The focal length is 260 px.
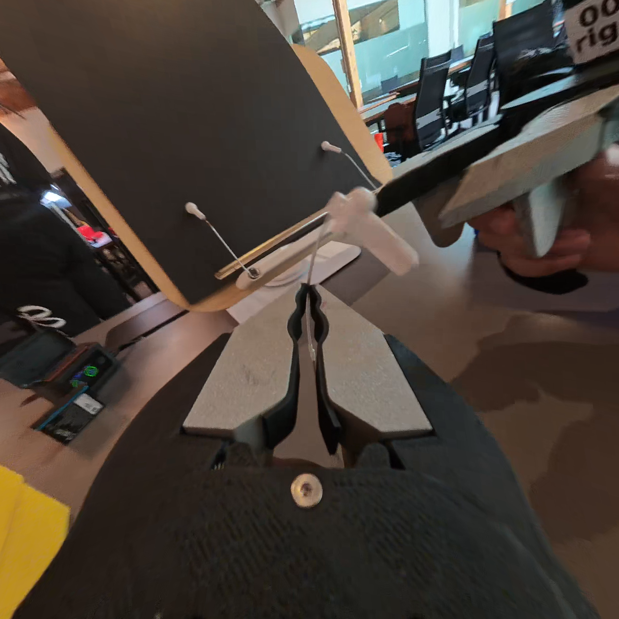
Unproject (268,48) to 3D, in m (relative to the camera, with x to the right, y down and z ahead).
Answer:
(-0.051, -0.326, 0.324)

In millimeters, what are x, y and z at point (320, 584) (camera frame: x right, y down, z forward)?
(2, 42, 39)

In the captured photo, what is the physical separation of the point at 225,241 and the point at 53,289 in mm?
1329

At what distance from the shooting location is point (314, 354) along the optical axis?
0.871 feet

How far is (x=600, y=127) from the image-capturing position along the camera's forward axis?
9.4cm

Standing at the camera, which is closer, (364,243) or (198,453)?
(198,453)

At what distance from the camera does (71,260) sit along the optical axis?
1.178m

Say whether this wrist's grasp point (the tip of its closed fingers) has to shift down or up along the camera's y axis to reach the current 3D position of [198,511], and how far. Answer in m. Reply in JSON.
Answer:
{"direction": "down", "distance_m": 0.051}

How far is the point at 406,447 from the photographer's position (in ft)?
0.200

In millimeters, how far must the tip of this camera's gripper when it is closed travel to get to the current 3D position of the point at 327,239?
186

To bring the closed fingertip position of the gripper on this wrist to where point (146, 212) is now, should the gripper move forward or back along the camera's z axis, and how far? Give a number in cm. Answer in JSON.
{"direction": "forward", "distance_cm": 9.3}

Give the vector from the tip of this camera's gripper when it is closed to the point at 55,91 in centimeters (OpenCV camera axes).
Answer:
(-22.9, -18.2, 8.2)

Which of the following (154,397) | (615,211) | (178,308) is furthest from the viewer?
(178,308)

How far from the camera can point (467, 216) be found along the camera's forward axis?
0.103m

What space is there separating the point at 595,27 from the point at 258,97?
0.289 metres

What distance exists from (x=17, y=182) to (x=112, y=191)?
131.9 cm

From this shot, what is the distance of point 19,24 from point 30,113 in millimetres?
7223

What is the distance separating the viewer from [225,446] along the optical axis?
0.061 meters

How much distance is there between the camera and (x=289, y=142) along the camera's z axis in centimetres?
31.2

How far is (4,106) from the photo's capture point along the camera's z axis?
4.421m

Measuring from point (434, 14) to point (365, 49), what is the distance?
134.5 cm

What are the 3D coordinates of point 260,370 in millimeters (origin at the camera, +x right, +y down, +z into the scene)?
(-15, 19, 80)

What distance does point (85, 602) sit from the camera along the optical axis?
1.49 inches

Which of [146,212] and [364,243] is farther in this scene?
[146,212]

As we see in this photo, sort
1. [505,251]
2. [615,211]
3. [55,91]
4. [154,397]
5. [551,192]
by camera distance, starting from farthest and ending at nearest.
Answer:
[55,91] > [505,251] > [615,211] > [551,192] > [154,397]

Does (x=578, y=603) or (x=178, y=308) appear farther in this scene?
(x=178, y=308)

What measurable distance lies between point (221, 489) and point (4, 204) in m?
1.537
